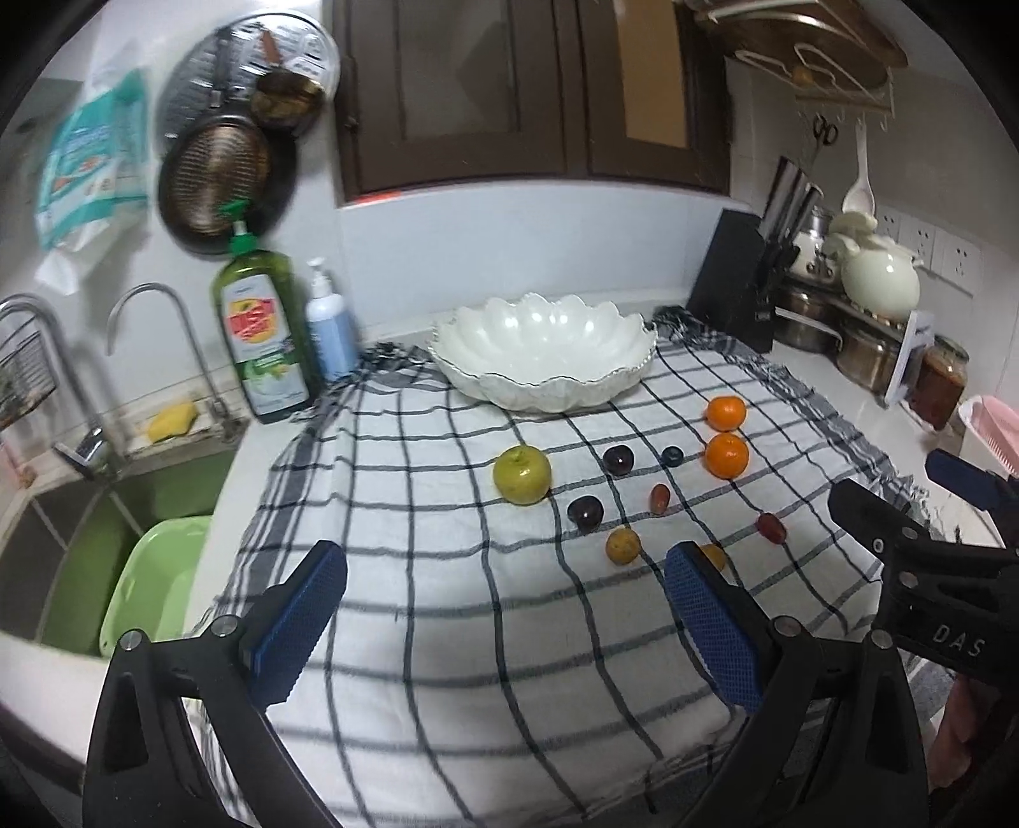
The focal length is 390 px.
**Does the green apple have a width smaller than 8 centimeters?**
Yes

**Ignoring horizontal offset, is the green apple down or up from the checked cloth at column 497, row 677 in the frame?**
Up

**To be placed on the checked cloth at column 497, row 677, does the white scalloped bowl at column 528, row 355 have to go down or up in the frame?**
Down

**To end up at the white scalloped bowl at column 528, row 355, does the checked cloth at column 497, row 677 have to move farther from the camera or closer to it?**
Farther

**Imagine the robot picked up the checked cloth at column 497, row 677 and placed it at the green apple. Would it have moved the object closer to the camera or farther from the camera?**
Farther

